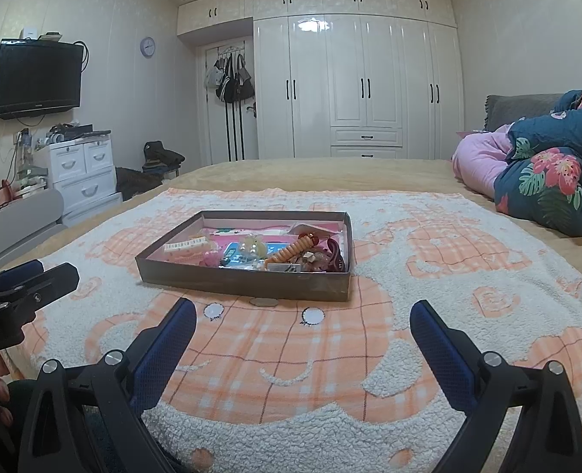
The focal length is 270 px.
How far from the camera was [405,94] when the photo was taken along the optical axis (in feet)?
7.82

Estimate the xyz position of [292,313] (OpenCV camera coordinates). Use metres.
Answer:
(0.001, 0.087, 0.288)

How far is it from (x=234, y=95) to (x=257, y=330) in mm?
3479

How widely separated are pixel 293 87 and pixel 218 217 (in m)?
2.55

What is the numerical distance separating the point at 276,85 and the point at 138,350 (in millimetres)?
3008

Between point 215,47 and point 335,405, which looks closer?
point 335,405

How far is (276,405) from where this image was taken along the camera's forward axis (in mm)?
174

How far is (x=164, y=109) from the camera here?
2.52 meters

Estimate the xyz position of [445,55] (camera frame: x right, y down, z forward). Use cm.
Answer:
(173.3, -205.4, 209.0)

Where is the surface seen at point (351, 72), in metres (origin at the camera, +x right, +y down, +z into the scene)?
(0.628, -1.762, 2.386)

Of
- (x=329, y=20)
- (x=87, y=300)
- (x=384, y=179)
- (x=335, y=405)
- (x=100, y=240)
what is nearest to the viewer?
(x=335, y=405)

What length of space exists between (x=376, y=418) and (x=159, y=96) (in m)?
3.20

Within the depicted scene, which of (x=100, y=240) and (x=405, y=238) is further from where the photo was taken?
(x=100, y=240)

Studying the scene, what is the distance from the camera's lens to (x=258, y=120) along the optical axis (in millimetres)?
2739

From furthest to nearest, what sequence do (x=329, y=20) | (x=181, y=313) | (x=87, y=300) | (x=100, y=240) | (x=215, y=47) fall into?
(x=215, y=47) → (x=329, y=20) → (x=100, y=240) → (x=87, y=300) → (x=181, y=313)

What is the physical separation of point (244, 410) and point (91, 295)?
292 millimetres

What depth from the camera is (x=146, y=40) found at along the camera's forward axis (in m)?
1.88

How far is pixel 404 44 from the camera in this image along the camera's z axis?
84.47 inches

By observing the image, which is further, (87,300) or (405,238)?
(405,238)

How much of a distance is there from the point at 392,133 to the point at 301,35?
4.974ft

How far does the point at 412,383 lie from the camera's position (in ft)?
0.58

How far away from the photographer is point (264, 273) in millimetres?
304

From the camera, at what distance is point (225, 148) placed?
135.43 inches
